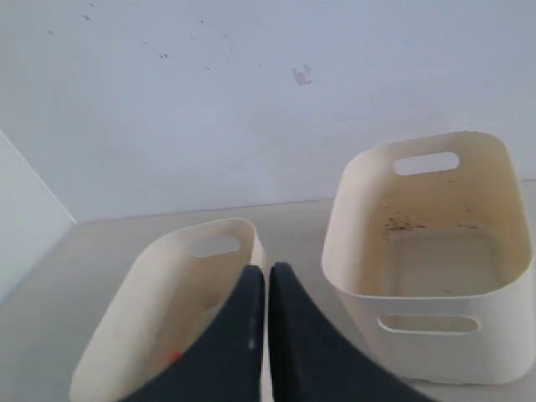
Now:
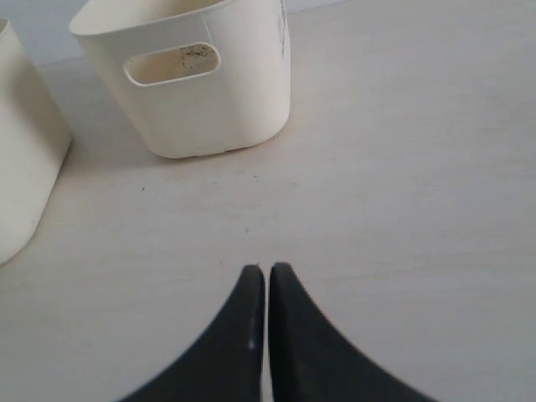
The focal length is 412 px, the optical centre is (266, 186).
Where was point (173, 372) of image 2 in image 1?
on the gripper
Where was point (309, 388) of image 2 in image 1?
on the gripper
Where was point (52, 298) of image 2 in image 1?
out of view
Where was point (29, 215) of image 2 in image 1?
out of view
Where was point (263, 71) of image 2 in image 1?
[521, 333]
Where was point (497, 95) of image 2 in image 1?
out of view
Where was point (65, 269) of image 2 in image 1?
out of view
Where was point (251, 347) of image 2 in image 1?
on the gripper
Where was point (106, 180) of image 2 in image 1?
hidden
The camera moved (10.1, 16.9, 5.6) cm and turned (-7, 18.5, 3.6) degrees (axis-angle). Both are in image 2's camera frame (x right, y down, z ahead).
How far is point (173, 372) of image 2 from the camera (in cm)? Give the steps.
Same point in image 1: it moves with the camera, so can't triangulate
Depth ≈ 6.7 cm
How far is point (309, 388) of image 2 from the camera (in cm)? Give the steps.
Same point in image 1: it moves with the camera, so can't triangulate
Depth ≈ 6.3 cm
